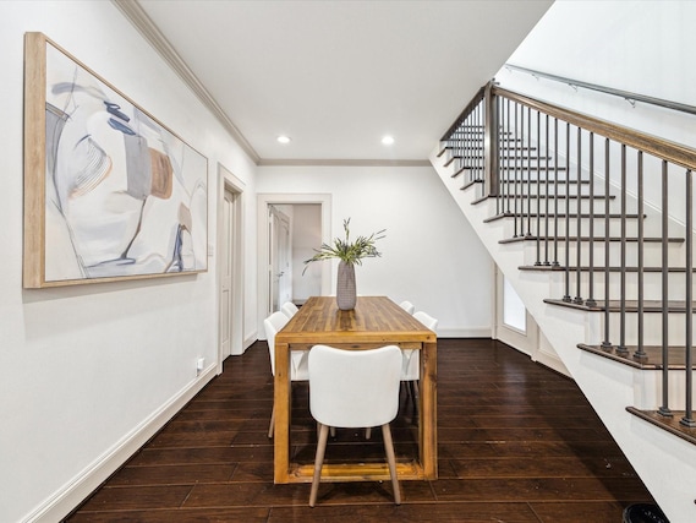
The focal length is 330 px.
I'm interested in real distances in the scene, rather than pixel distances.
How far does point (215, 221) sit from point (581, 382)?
3.02 m

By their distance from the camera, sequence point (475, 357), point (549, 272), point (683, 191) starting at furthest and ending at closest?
1. point (475, 357)
2. point (683, 191)
3. point (549, 272)

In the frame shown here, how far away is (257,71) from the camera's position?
2.54 meters

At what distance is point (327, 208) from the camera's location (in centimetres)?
475

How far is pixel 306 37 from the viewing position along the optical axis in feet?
7.03

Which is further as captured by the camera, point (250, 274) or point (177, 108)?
point (250, 274)

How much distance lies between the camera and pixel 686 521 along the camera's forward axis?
1112 millimetres

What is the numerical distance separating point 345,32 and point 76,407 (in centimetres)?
251

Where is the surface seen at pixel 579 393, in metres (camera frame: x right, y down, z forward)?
(2.01, 1.15, 2.88)

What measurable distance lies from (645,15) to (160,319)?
13.6 ft

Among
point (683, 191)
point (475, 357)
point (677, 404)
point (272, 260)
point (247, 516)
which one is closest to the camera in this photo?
point (677, 404)

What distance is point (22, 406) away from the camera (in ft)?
4.23

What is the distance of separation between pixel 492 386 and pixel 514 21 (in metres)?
2.83

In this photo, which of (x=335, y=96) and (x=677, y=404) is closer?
(x=677, y=404)

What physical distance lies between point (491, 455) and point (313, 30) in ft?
9.22

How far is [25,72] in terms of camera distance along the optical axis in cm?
130

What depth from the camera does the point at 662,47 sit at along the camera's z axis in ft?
7.71

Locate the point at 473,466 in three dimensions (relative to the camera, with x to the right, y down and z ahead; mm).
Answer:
(715, 1160, 1881)

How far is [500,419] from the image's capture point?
243cm

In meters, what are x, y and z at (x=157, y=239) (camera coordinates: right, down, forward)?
(-1.22, -0.14, 2.13)

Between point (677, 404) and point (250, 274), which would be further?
point (250, 274)

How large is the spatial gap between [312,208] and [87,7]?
715 cm

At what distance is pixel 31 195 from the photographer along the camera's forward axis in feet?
4.24
